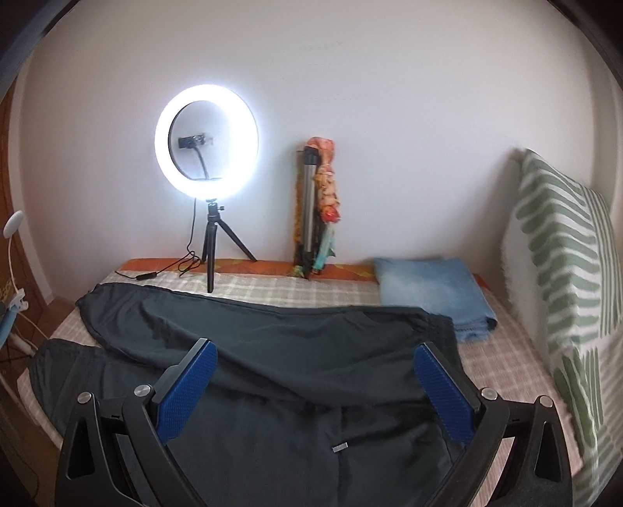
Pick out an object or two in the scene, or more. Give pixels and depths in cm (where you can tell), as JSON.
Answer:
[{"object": "small grey label", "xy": [340, 447], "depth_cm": 23.5}, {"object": "pants", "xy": [272, 335], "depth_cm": 40.1}, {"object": "striped pillow", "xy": [564, 273]}, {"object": "folded tripod", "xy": [311, 210], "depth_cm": 50.2}]

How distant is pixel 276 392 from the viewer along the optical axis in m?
0.295

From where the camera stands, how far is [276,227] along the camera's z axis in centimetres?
58.7

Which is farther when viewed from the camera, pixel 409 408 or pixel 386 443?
pixel 409 408

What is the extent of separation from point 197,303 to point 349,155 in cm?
46.2

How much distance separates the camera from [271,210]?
565 millimetres

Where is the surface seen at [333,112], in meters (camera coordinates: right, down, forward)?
(0.040, -0.336, 0.439)

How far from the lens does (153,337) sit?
36.9cm

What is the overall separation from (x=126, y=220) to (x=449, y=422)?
0.859 meters

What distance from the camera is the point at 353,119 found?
44.6 centimetres

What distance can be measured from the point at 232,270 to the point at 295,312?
236 mm

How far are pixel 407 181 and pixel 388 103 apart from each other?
191 millimetres

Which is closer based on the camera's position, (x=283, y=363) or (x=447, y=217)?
(x=283, y=363)

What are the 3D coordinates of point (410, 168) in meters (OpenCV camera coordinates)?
(0.222, -0.233, 0.496)

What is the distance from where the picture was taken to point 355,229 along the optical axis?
58.4cm

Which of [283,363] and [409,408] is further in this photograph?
[283,363]

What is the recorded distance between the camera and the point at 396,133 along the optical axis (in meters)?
0.455

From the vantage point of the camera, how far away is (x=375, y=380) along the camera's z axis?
0.993 ft
